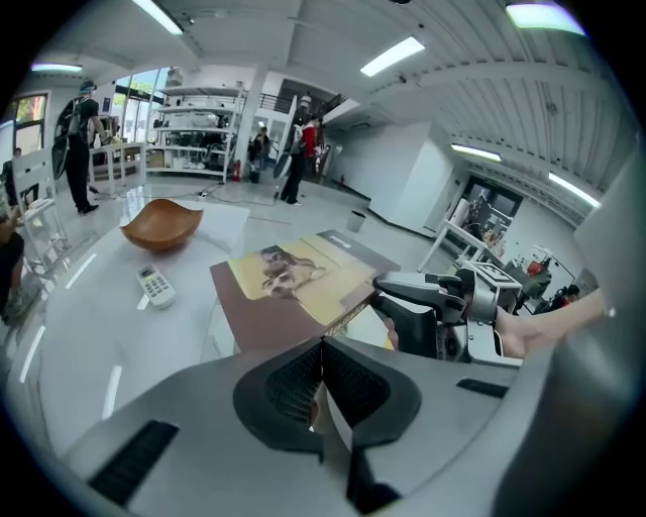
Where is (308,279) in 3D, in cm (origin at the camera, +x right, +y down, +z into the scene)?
(-1.7, 2.2, 17.3)

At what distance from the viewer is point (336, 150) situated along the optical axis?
5.745m

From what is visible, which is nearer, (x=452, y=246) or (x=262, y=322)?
(x=262, y=322)

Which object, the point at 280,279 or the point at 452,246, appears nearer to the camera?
the point at 280,279

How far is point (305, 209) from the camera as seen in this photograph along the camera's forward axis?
99.93 inches

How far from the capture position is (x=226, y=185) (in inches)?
101.33

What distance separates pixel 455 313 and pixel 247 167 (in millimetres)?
4143

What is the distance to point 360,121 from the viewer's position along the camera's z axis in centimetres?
398.4

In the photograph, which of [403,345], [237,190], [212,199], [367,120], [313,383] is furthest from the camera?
[367,120]

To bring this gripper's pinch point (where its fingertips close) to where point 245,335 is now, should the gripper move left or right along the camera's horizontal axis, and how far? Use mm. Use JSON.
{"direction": "left", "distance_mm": 72}

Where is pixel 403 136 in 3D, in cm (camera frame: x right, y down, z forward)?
(213.3, -329.1, 313.3)

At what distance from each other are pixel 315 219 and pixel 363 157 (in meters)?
3.978

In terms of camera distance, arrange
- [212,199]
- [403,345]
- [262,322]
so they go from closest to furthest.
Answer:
[262,322] < [403,345] < [212,199]

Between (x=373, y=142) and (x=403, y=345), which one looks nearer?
(x=403, y=345)

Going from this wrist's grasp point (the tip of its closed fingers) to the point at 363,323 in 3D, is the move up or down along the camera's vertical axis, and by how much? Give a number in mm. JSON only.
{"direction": "down", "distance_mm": 213}

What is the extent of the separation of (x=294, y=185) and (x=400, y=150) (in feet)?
10.198

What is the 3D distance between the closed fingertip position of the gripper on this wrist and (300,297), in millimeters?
53

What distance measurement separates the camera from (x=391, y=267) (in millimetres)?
212

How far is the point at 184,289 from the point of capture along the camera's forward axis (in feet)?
0.922

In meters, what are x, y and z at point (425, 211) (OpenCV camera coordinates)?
(2.910, -1.385, 3.765)

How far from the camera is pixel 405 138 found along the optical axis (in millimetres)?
3088

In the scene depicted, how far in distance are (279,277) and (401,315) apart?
0.154 meters

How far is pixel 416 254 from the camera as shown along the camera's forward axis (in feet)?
8.203

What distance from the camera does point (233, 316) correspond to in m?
0.123

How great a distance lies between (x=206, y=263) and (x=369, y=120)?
5843mm

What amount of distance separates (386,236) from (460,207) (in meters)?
1.449

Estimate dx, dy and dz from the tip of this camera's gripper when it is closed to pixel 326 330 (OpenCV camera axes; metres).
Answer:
(-0.005, 0.010, 0.019)
